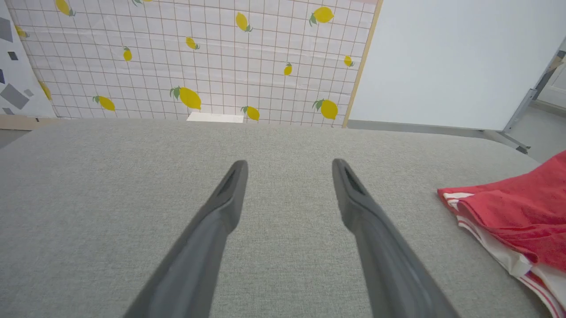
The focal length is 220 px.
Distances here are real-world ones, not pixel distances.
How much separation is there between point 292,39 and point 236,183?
0.812 metres

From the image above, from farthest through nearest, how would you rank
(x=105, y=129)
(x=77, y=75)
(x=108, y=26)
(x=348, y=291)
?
1. (x=77, y=75)
2. (x=108, y=26)
3. (x=105, y=129)
4. (x=348, y=291)

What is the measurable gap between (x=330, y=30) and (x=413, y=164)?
623 mm

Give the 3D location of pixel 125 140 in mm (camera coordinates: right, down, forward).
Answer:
(-247, -16, 331)

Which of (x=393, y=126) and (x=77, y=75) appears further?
(x=393, y=126)

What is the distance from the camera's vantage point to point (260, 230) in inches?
8.65

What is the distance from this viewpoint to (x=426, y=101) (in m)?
1.149

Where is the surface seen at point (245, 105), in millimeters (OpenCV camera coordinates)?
(-157, -193, 905)

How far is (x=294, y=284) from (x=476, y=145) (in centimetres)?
53.6

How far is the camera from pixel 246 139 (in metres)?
0.368

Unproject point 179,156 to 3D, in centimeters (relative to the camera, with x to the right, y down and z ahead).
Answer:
(-14.8, 0.8, 30.5)

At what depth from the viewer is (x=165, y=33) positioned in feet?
2.403

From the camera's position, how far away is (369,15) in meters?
0.759

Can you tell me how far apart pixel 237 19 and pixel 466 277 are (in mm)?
852

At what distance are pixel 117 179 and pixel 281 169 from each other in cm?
20.7

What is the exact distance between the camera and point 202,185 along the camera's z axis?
26.3 cm

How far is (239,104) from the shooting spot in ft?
2.963

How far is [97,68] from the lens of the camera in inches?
30.47

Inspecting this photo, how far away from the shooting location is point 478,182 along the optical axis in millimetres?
338

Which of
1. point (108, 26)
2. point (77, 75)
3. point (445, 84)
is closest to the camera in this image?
point (108, 26)

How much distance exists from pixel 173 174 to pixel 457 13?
128.3cm

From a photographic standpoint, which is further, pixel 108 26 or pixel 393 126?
pixel 393 126

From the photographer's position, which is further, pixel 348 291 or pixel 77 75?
pixel 77 75
